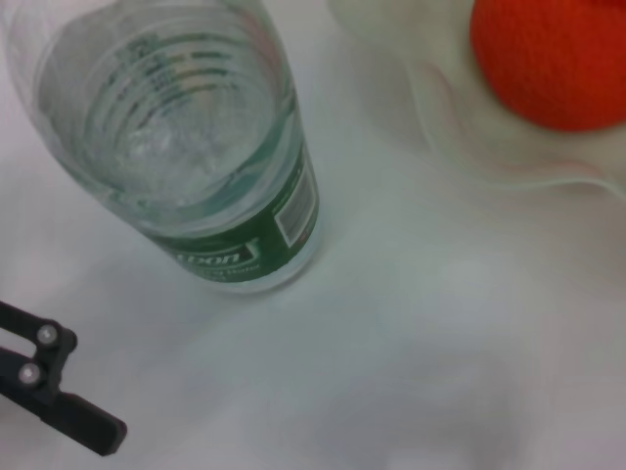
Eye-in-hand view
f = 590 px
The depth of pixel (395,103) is 0.252 m.
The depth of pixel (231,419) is 0.219 m.
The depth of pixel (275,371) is 0.222 m.
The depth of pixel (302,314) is 0.228 m.
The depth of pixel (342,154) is 0.247 m.
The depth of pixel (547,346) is 0.217 m.
